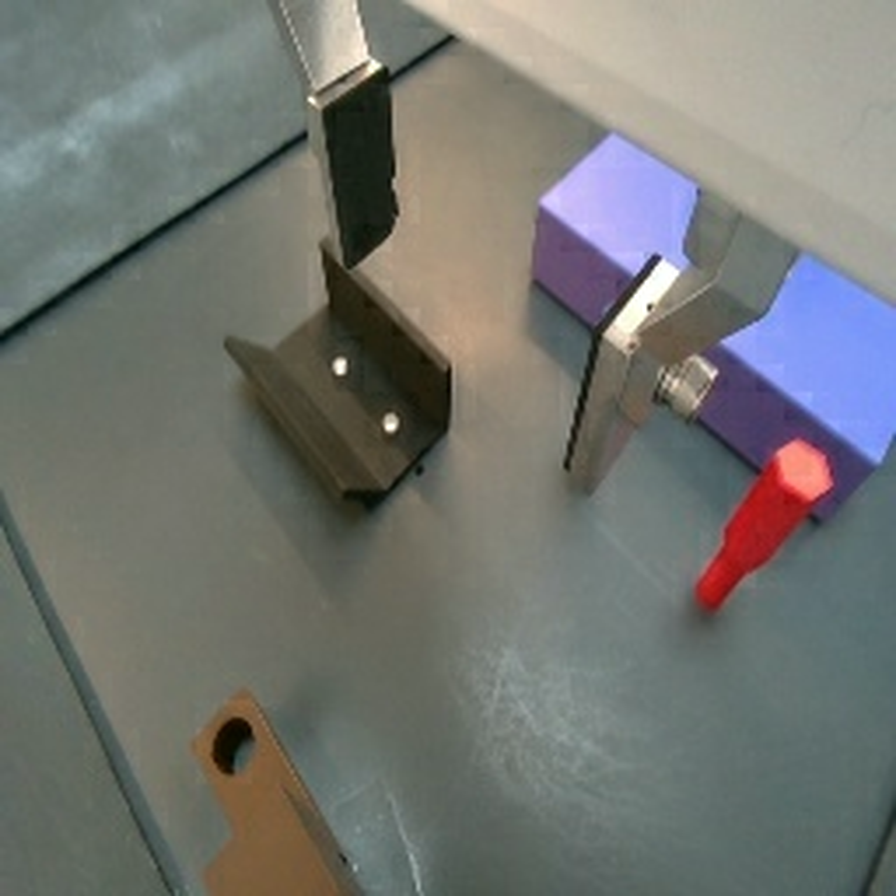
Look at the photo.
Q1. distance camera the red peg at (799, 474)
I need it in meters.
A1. Approximately 0.227 meters

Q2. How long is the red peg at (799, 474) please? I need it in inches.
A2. Approximately 3.7 inches

